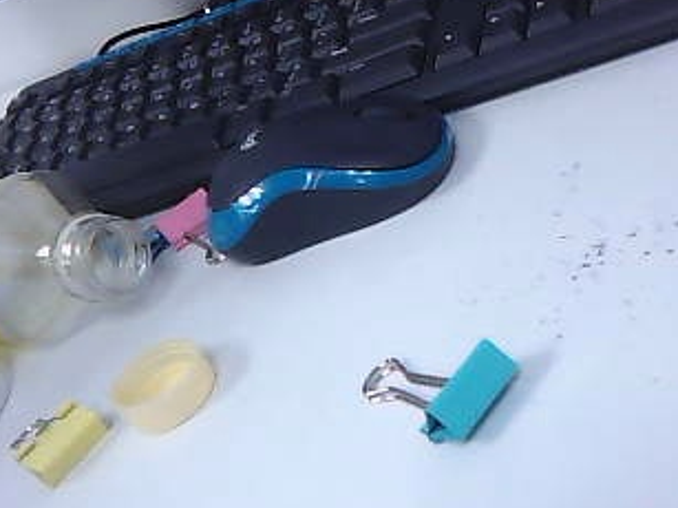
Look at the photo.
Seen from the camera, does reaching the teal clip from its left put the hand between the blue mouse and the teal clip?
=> Yes
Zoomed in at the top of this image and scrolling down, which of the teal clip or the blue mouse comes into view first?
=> The blue mouse
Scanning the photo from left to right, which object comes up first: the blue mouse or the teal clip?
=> The blue mouse
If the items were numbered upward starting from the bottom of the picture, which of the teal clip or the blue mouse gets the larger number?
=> The blue mouse
